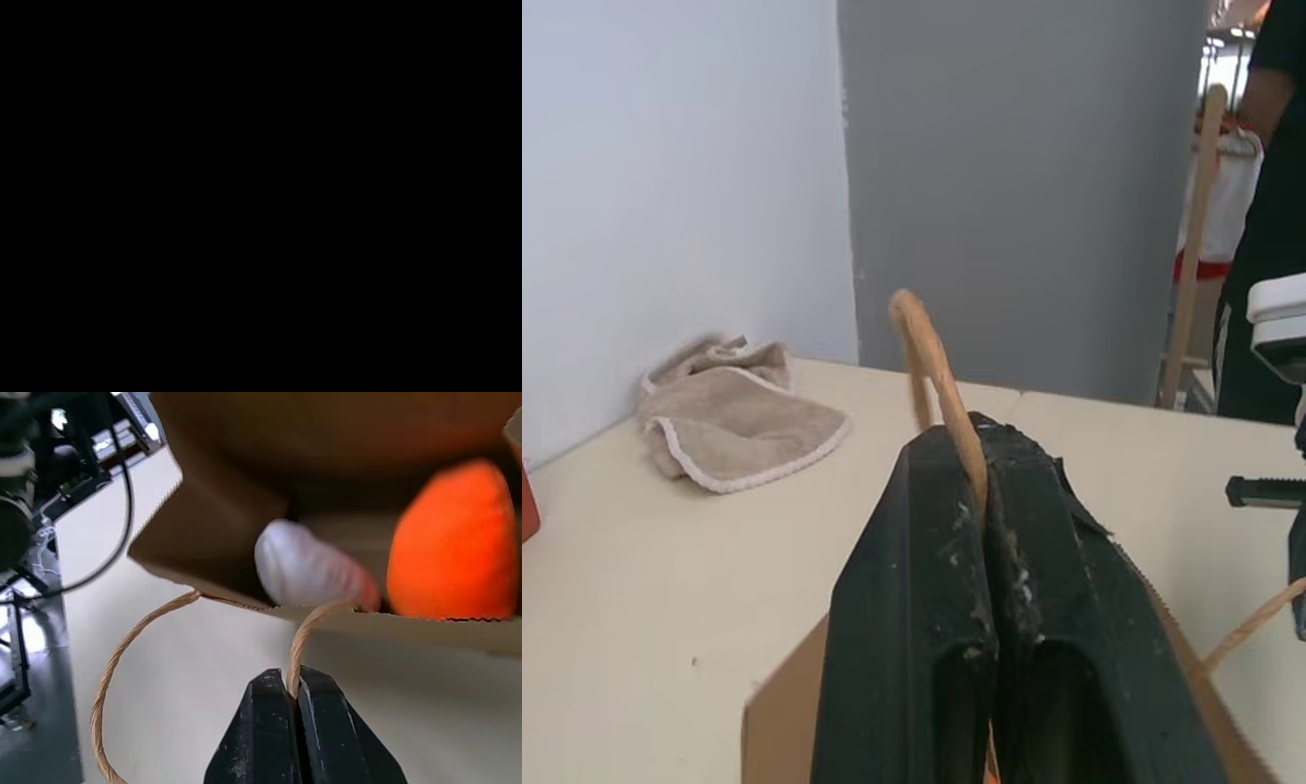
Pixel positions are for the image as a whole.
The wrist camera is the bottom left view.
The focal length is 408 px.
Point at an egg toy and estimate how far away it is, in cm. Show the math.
Position in the image: (310, 571)
Edge pixels: (254, 563), (358, 564)
Size in pixels = √((358 - 254)² + (564 - 563)²) = 104 px
Actual size ≈ 6.3 cm
Depth = focal length × actual size / size in pixels = 408 × 6.3 / 104 = 24.7 cm
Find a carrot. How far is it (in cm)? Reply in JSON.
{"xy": [454, 540], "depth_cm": 19.7}
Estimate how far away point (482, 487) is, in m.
0.199
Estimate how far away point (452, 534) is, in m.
0.198
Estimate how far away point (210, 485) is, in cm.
26.1
